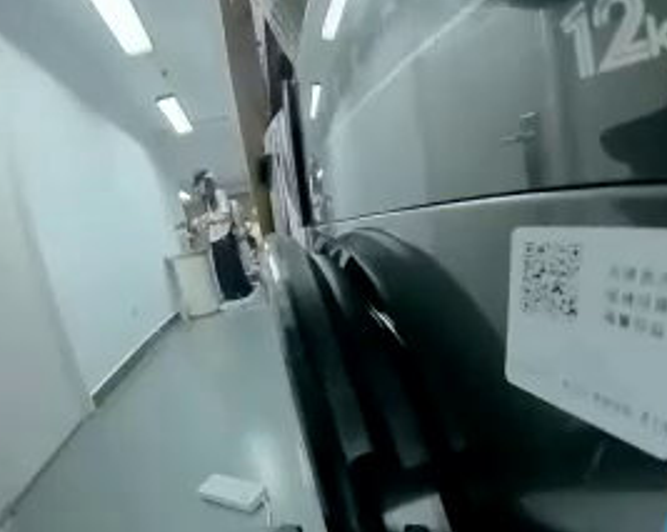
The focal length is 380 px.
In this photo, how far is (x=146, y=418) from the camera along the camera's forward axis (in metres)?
1.72

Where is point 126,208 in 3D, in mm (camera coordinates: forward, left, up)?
(3274, 1870, 570)

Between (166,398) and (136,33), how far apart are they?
2319 millimetres

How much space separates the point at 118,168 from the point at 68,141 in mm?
898

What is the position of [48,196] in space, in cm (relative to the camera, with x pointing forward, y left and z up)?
(199.2, 166.9, 47.4)

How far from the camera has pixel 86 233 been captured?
7.911 feet

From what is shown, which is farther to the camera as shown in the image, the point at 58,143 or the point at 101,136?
the point at 101,136

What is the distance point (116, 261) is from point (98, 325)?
71.9 centimetres

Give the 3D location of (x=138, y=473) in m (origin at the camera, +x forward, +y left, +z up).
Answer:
(1.229, 0.775, -0.767)

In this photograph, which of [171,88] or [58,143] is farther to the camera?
[171,88]

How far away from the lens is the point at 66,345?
1.82 metres

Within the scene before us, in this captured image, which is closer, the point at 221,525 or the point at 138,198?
the point at 221,525

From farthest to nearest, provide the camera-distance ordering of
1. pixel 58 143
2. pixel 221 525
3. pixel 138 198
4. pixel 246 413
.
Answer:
pixel 138 198
pixel 58 143
pixel 246 413
pixel 221 525

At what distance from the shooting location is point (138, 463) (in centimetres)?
129.7

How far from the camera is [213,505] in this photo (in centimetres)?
99.3

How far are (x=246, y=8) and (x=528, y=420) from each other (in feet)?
6.99

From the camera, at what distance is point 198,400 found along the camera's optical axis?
72.28 inches

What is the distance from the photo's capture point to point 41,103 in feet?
6.66

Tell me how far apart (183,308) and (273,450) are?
336.7cm

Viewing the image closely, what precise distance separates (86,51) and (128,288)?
6.437 feet

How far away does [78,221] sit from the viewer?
2.34 meters

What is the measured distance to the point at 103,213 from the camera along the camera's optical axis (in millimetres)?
2782

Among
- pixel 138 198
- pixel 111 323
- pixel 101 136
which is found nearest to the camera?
pixel 111 323
